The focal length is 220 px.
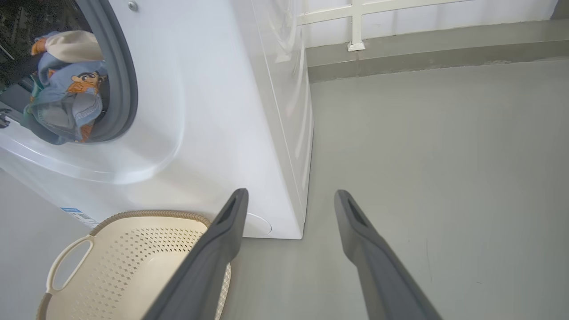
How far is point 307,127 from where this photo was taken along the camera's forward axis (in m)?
0.544

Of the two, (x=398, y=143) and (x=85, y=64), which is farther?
(x=398, y=143)

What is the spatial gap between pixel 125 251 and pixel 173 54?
1.511ft

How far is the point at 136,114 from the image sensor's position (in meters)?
0.276

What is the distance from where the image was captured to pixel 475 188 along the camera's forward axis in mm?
443

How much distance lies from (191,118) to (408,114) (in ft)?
2.072

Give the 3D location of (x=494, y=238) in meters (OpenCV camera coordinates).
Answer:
(0.371, 0.139, 0.371)

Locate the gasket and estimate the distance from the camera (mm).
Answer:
[126,84], 241 mm

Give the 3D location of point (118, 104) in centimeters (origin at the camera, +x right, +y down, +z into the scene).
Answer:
(-20.7, -7.0, 26.0)

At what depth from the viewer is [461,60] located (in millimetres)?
747

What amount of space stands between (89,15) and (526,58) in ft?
3.834

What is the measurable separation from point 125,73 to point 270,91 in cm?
16.2

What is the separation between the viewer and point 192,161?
0.971 ft

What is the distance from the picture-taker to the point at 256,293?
1.300 ft

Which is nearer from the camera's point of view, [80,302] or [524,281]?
[524,281]

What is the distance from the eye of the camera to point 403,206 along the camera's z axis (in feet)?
1.484

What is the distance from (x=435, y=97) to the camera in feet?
2.229

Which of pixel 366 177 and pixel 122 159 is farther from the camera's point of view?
pixel 366 177
